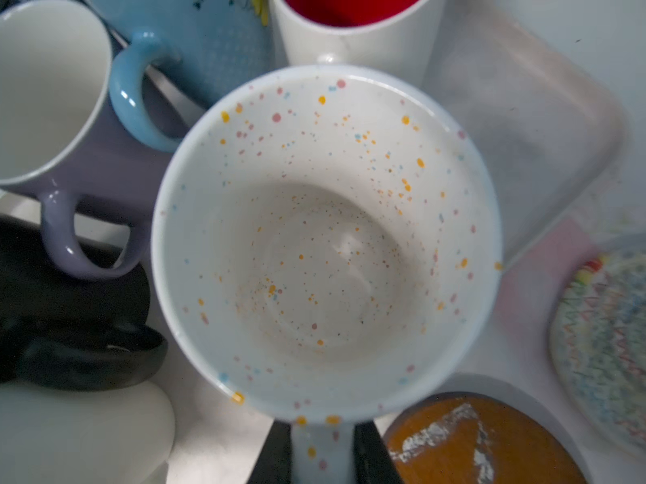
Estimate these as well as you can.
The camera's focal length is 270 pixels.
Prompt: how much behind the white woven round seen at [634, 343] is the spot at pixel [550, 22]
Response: 1.9 inches

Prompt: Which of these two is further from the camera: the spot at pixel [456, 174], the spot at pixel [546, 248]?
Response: the spot at pixel [546, 248]

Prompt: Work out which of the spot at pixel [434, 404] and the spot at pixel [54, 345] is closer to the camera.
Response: the spot at pixel [54, 345]

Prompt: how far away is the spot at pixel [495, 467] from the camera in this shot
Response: 5.4 inches

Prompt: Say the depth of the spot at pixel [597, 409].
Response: 5.7 inches

